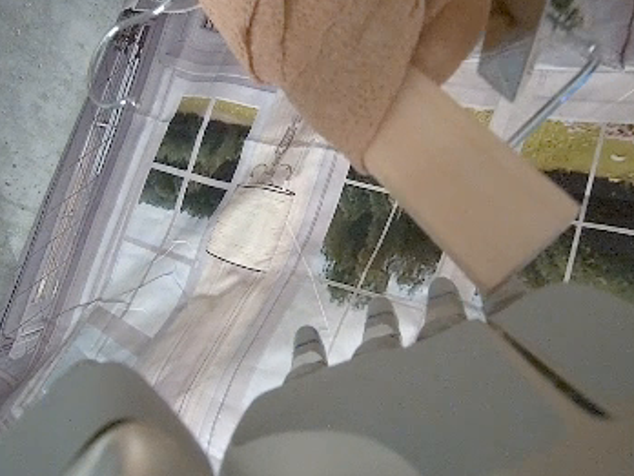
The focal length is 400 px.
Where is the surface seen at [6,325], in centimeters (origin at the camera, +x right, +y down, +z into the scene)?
(-55.5, 14.4, 71.1)

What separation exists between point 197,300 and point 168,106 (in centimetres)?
34.2

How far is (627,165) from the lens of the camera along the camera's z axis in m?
0.422

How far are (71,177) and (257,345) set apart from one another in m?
0.500

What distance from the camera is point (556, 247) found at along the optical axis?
0.404 metres

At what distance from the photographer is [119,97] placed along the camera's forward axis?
0.736m

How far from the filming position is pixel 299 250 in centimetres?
53.2

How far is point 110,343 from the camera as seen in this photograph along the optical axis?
595 mm

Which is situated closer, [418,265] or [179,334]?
[418,265]

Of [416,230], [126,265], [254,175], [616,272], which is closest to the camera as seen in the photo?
[616,272]

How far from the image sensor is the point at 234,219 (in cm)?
58.8

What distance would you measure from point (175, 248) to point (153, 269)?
48mm

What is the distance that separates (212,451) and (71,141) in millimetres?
584

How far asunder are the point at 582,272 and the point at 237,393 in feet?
1.214

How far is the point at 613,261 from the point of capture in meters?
0.379

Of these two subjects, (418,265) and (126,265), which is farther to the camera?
(126,265)

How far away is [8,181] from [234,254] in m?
0.539

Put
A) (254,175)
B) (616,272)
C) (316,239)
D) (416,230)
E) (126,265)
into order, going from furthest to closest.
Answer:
(126,265) → (254,175) → (316,239) → (416,230) → (616,272)

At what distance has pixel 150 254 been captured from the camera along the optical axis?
0.649 metres

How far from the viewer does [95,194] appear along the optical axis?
71.5 centimetres

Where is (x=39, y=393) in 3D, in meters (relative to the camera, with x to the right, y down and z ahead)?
(-0.431, 0.221, 0.614)

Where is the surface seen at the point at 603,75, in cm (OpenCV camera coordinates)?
(32.5, -16.8, 47.3)

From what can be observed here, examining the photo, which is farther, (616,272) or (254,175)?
(254,175)
